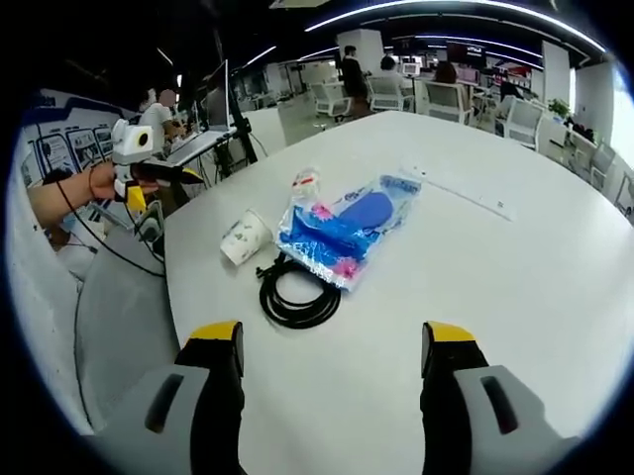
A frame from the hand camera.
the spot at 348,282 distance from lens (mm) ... 258
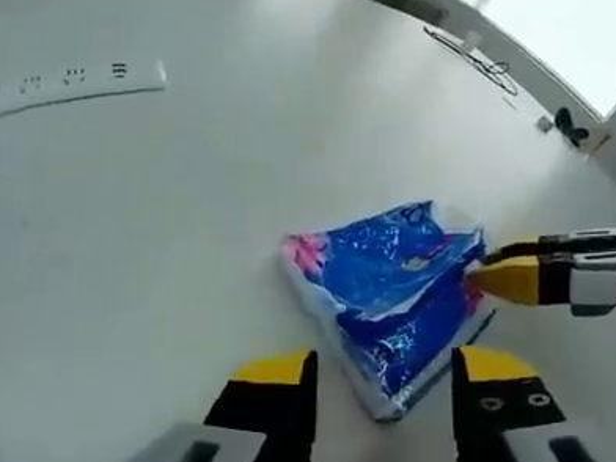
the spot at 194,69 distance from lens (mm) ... 264
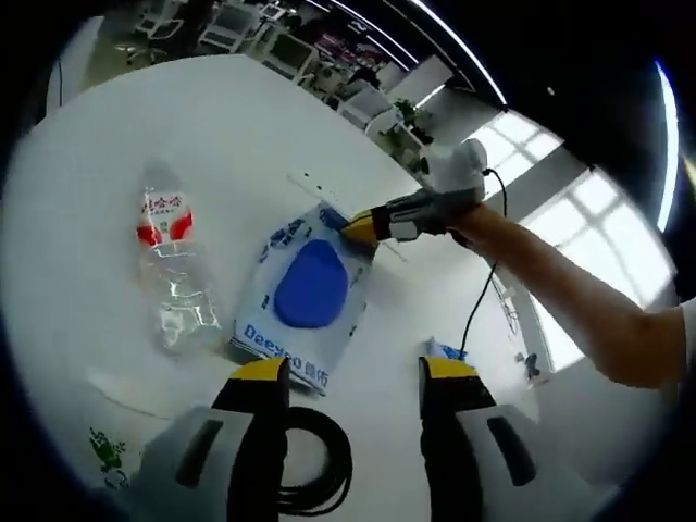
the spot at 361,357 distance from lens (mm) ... 250
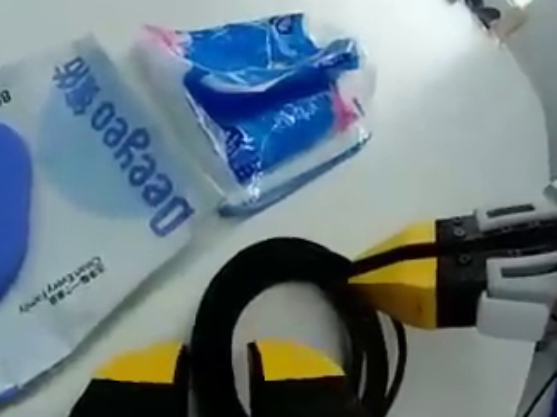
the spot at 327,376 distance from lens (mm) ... 91
